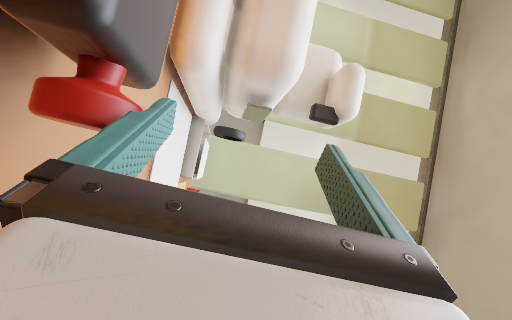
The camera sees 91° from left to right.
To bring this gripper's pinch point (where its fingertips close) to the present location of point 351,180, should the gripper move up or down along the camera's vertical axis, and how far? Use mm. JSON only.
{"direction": "down", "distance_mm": 28}

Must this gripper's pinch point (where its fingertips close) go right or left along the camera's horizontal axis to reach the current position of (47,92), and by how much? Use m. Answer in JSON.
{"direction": "left", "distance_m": 0.093}

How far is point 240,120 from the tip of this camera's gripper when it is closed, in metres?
1.933

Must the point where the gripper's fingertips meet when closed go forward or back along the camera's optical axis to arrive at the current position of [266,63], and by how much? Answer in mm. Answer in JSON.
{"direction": "forward", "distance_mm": 293}

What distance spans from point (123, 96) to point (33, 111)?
4.0 centimetres

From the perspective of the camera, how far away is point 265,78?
499mm

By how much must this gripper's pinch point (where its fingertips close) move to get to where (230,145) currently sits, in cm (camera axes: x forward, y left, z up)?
(163.6, 17.9, 8.8)

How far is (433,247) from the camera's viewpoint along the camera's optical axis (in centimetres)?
207.4

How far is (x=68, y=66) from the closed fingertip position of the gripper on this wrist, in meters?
0.155

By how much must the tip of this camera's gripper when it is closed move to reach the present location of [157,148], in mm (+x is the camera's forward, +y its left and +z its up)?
(-33, 55, -9)

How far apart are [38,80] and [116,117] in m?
0.037

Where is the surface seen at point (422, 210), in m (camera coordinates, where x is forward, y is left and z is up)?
(2.261, -1.484, -0.450)

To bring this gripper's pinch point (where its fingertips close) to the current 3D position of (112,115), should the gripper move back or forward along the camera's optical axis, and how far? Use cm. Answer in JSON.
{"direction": "back", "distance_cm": 5.7}

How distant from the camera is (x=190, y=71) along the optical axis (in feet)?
1.461

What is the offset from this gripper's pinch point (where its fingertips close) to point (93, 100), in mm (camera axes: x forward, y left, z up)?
(-63, 74, 12)

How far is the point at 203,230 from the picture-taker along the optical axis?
6.3 cm

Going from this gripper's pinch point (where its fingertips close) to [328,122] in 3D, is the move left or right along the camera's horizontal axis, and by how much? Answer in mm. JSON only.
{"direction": "right", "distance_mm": 220}

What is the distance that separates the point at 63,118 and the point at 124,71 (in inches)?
1.74

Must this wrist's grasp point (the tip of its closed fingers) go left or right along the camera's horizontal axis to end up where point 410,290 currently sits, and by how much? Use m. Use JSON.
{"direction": "right", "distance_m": 0.045}

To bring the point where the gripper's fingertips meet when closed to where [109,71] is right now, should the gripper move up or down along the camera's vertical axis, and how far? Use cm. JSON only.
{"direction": "up", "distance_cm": 3.2}
